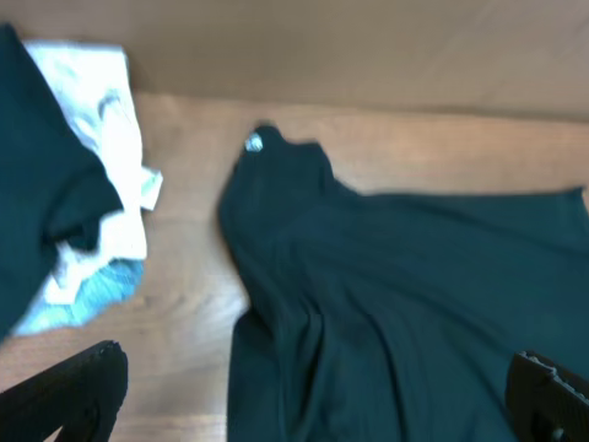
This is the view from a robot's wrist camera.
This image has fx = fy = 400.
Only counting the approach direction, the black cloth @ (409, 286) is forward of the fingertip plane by 34.3 centimetres.
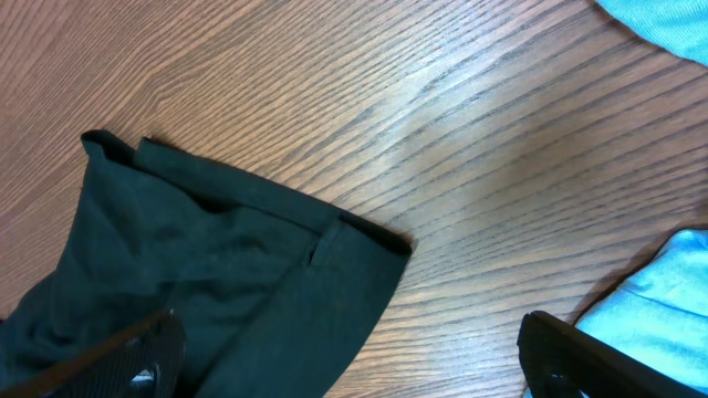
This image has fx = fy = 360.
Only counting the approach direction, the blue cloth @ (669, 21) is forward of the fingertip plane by 10.5 centimetres.
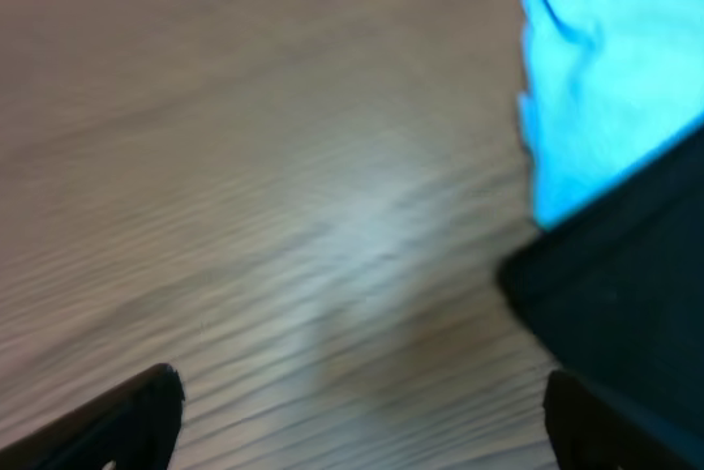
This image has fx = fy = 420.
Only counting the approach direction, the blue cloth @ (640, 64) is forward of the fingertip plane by 12.5 centimetres.
